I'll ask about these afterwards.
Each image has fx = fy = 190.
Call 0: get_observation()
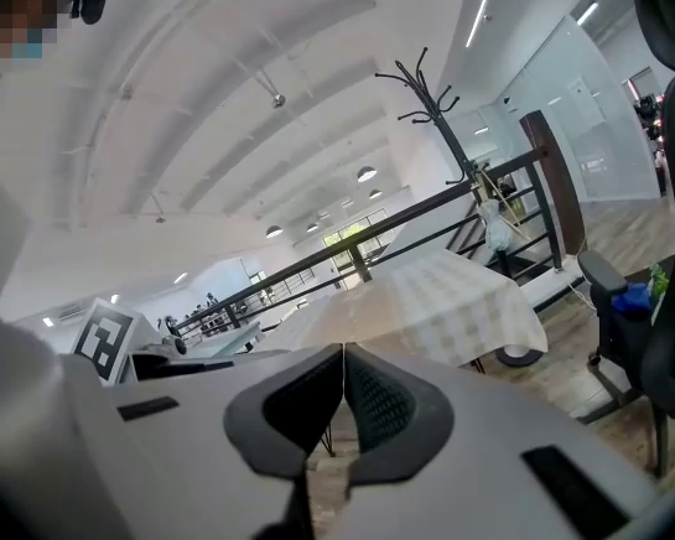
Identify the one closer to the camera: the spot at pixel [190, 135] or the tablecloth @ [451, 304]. tablecloth @ [451, 304]
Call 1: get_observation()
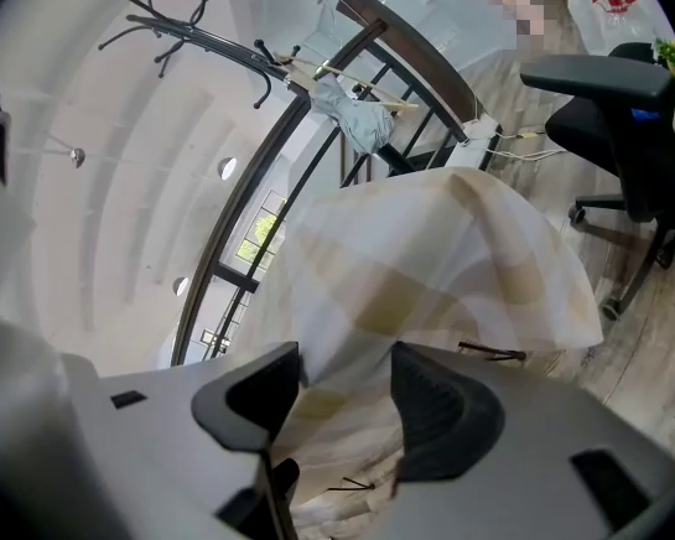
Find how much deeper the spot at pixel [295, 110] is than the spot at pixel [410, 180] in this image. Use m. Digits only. 0.52
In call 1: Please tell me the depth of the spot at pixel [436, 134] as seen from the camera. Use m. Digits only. 1.42
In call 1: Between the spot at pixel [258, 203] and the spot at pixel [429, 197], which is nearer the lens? spot at pixel [429, 197]
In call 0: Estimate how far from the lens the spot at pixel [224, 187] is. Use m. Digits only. 3.93
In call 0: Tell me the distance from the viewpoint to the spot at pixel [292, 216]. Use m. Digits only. 5.66
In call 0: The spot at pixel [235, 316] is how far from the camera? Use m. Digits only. 1.73
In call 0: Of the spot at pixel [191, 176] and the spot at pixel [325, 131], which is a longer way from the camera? spot at pixel [325, 131]
